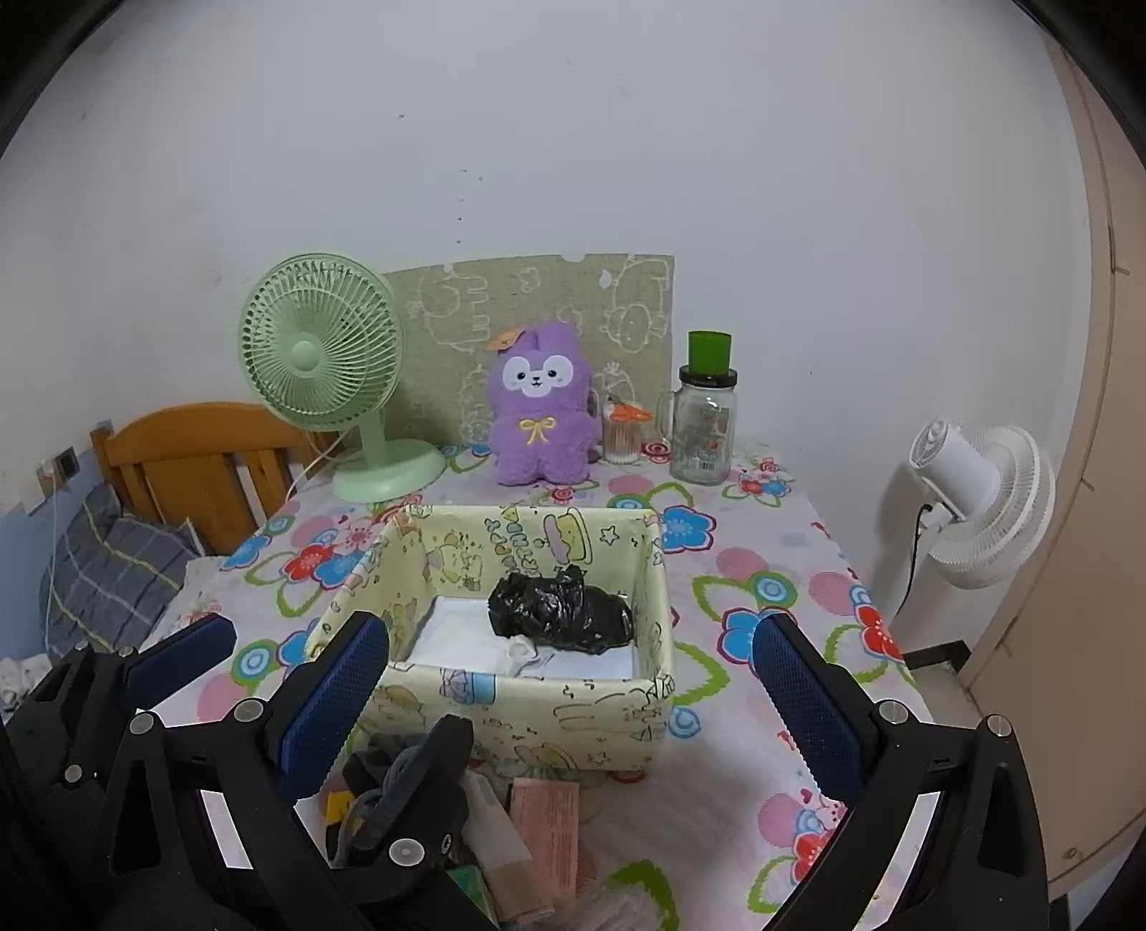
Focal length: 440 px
Prompt: If I nudge the purple plush toy closer to the green desk fan, which way does it travel in the photo, left or right?
Response: left

Prompt: Moving sideways, through which edge could the green desk fan leave the frame after the shorter trip: right or left?
Response: left

